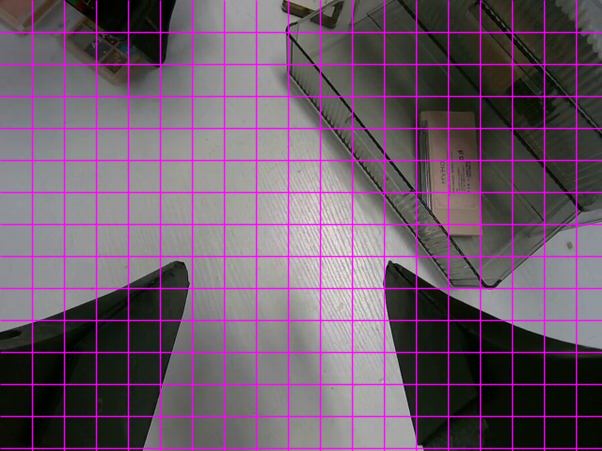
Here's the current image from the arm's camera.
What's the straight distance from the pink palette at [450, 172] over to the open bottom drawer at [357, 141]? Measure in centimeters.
8.0 cm.

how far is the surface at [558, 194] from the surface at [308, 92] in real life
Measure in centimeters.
22.5 cm.

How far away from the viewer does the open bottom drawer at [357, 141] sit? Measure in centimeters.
28.8 cm.

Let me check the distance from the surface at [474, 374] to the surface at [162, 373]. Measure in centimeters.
9.7 cm.

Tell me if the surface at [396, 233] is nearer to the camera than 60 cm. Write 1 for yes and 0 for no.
1

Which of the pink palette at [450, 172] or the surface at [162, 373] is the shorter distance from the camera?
The surface at [162, 373].

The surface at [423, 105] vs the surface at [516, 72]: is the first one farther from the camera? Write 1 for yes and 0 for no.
1

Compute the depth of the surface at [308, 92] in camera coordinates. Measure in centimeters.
31.4 cm.

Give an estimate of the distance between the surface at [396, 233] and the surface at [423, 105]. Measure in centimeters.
12.0 cm.

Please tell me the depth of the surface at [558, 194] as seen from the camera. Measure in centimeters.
30.2 cm.

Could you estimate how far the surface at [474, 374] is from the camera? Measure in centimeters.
7.4 cm.

